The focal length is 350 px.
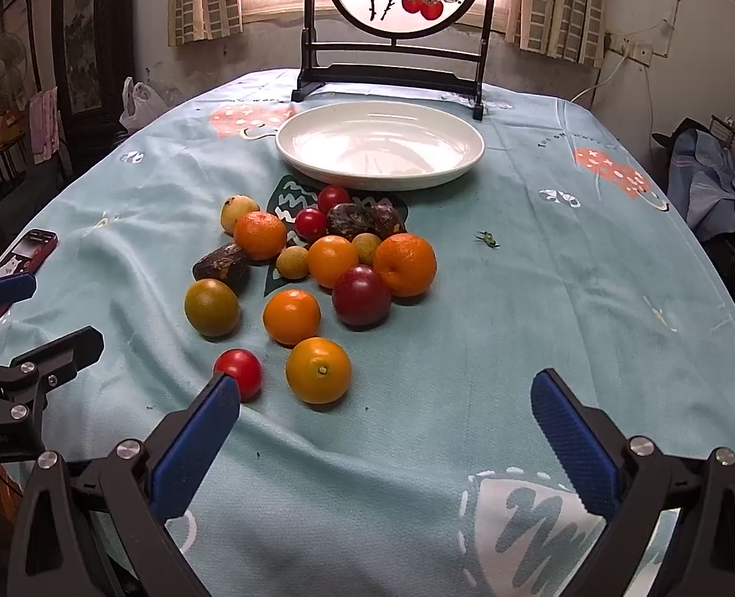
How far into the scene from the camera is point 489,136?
0.476m

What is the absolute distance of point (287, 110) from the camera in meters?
0.519

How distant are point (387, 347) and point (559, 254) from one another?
0.612ft

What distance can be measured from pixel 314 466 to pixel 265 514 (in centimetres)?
3.7

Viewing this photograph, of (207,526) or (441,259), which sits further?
(441,259)

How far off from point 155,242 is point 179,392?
183mm

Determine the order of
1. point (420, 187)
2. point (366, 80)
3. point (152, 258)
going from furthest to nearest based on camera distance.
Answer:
1. point (366, 80)
2. point (420, 187)
3. point (152, 258)

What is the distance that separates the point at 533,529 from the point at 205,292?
0.763 ft

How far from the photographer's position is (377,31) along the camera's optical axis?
52.1 centimetres

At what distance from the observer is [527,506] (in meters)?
0.132

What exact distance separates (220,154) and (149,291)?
256 millimetres

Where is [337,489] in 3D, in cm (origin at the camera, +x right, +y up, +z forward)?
(-1.6, -9.3, 15.2)

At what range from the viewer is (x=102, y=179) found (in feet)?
1.259

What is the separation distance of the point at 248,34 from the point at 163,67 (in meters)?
0.501

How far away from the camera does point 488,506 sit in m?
0.135

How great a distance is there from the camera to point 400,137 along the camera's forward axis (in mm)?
440

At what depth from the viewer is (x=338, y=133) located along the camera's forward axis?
44.5cm

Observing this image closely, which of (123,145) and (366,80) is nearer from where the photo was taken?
(123,145)

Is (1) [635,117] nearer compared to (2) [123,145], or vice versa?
(2) [123,145]

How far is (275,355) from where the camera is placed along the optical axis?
0.713 feet

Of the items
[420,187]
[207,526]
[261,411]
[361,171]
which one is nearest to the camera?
[207,526]

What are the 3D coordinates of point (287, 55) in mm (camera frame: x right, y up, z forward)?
(-331, 935, 1098)

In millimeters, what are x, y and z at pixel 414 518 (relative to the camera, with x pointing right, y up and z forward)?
(20, -103, 138)
